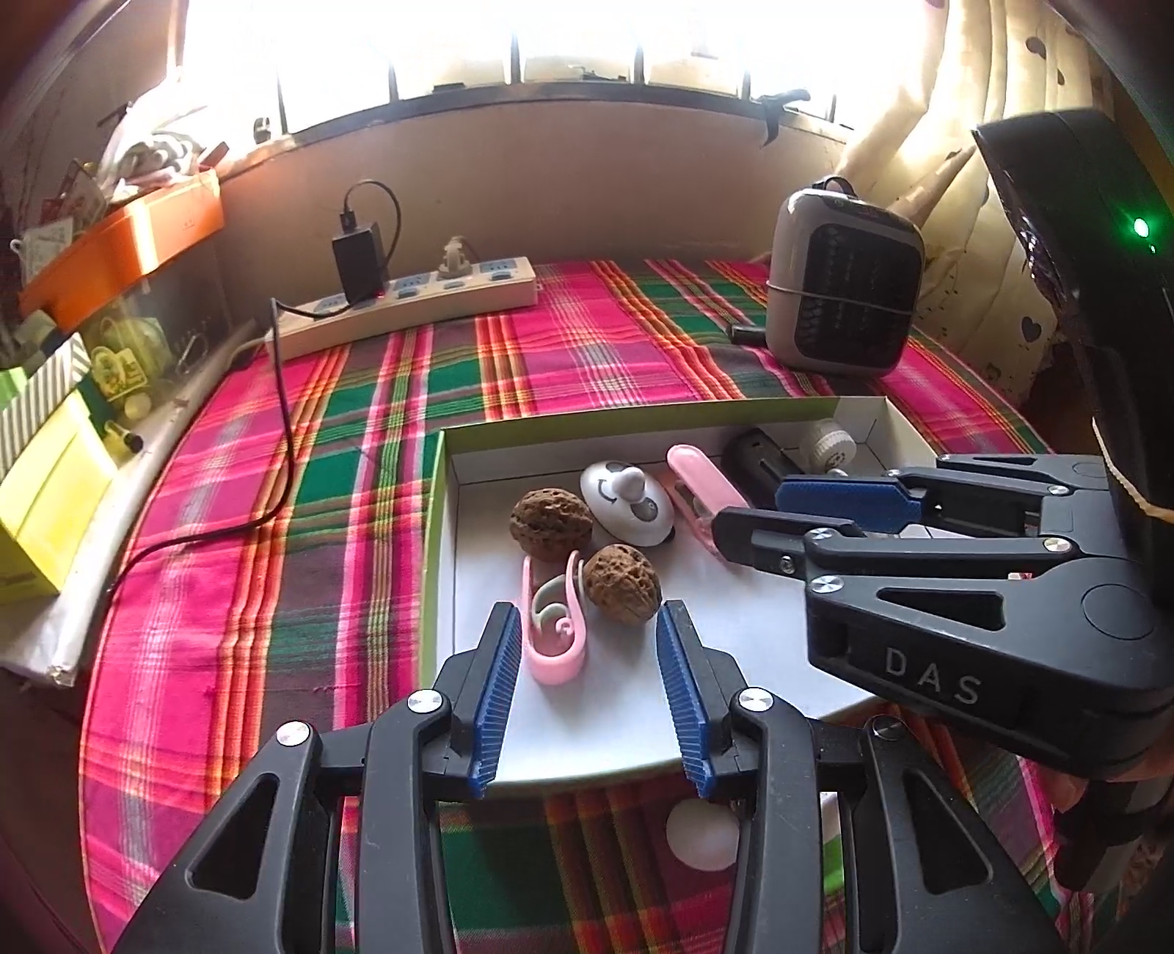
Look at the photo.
If the white ball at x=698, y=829 gets picked up only if it is not closer to the camera than the walnut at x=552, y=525, does the white ball get picked up? Return JSON.

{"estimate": "no"}

A laser rangefinder at the camera fires one pulse that strikes both the white ball and the walnut. Does the reflection off the white ball come back earlier? Return JSON.

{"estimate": "yes"}

